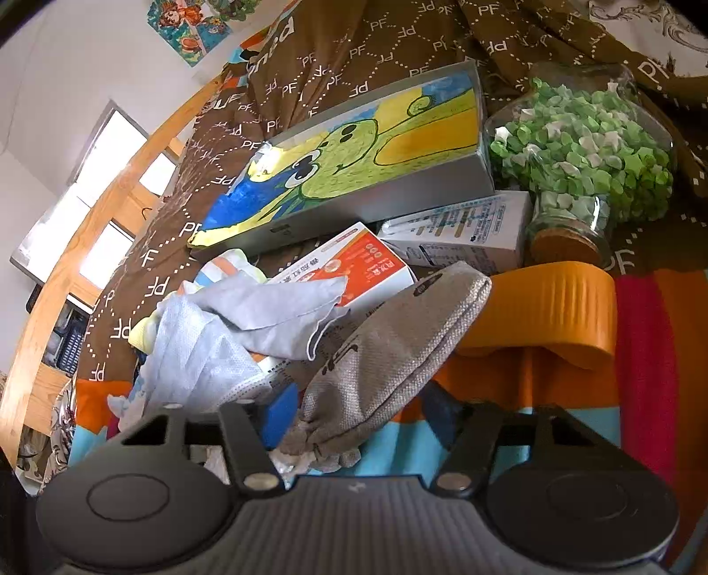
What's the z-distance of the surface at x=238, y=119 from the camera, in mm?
573 mm

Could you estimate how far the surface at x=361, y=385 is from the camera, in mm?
142 mm

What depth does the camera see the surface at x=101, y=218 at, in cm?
50.9 cm

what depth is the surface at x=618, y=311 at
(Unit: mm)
141 mm

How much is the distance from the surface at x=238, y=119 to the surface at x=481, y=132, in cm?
57.7 cm

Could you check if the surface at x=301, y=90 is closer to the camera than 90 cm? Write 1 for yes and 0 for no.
1

